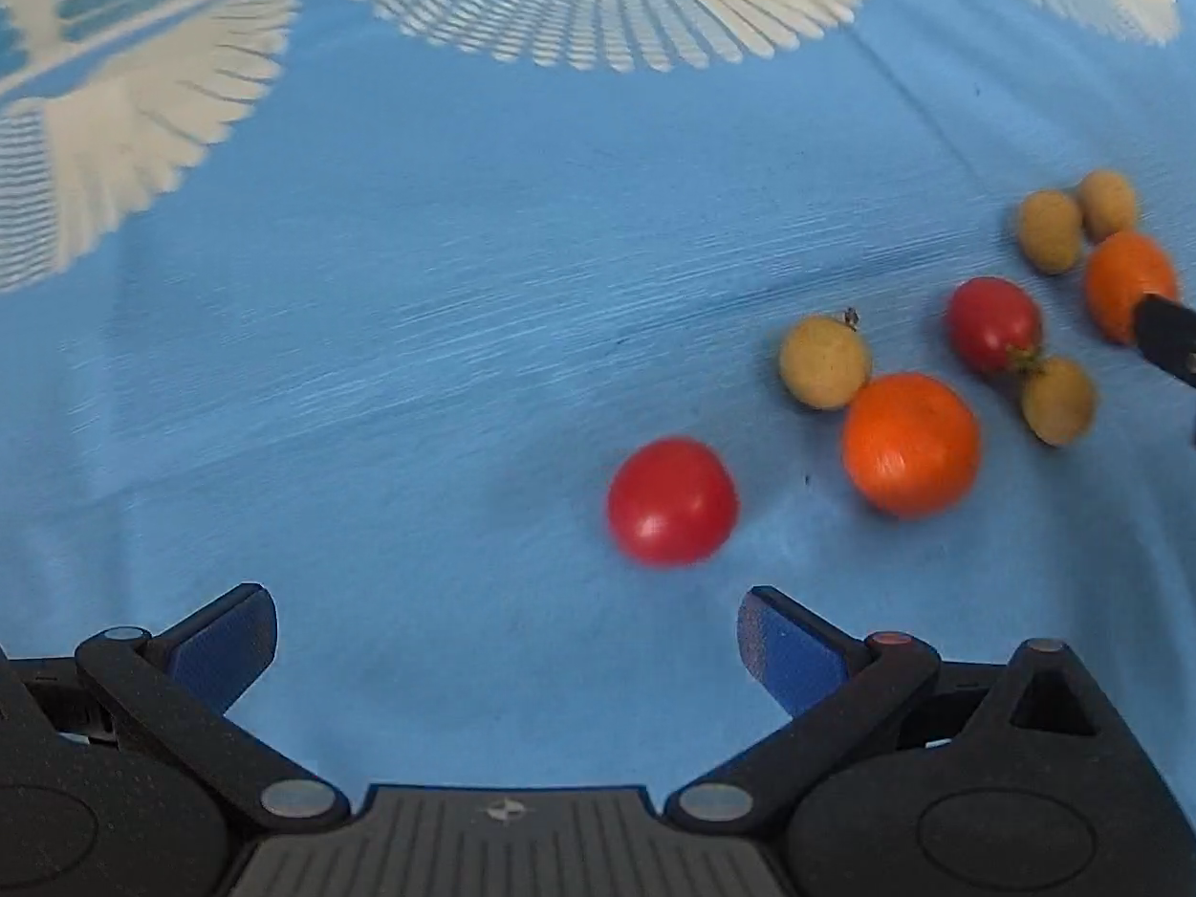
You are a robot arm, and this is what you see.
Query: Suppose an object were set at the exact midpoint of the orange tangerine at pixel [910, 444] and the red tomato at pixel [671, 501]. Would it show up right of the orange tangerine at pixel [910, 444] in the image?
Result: no
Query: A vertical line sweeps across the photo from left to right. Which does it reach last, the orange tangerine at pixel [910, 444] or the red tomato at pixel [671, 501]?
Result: the orange tangerine
